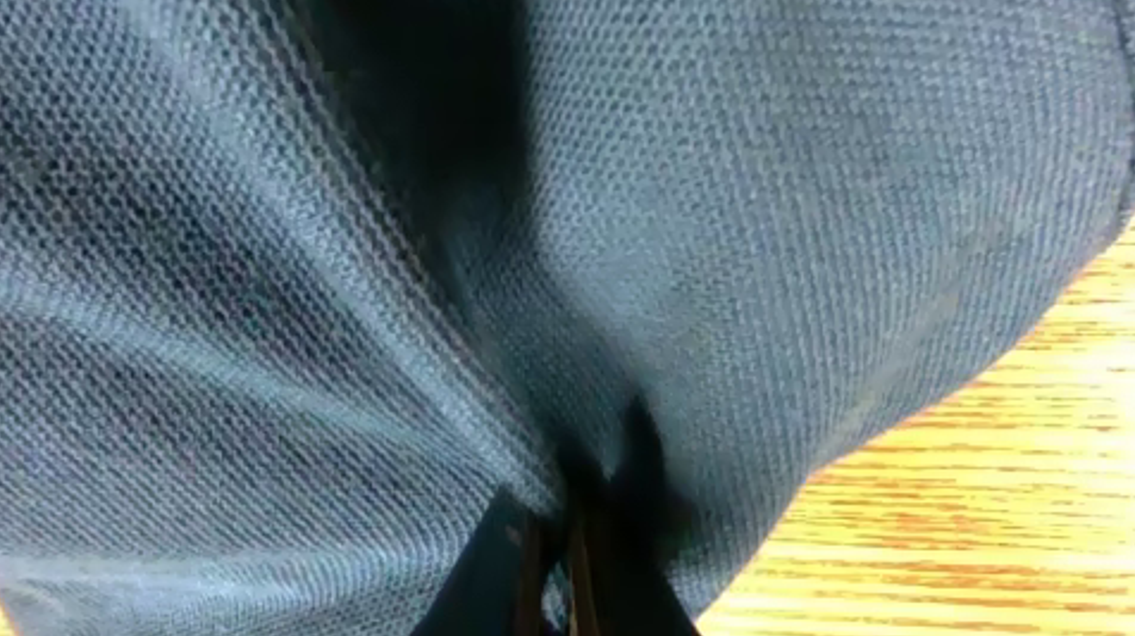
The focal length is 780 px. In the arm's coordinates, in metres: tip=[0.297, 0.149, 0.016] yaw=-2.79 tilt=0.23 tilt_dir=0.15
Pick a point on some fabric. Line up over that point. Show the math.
Fabric: pixel (399, 127)
Going straight down, the gripper lands at: (586, 452)
Offset right in the picture ≈ -0.023 m
Offset up in the picture ≈ 0.044 m
Picture right, in the arm's axes = (cos(yaw), sin(yaw)) = (cos(-2.79), sin(-2.79)) = (-0.939, -0.344)
Picture up, in the arm's axes = (-sin(yaw), cos(yaw)) = (0.344, -0.939)
Move = offset right × picture right + offset up × picture up = -0.023 × (-0.939, -0.344) + 0.044 × (0.344, -0.939) = (0.037, -0.033) m
Goal = tip + move = (0.297, 0.149) + (0.037, -0.033) = (0.334, 0.116) m
Length of the move = √(0.037² + (-0.033)²) = 0.050 m
Lined up already (within 0.02 m)? 0.050 ≥ 0.02, so no
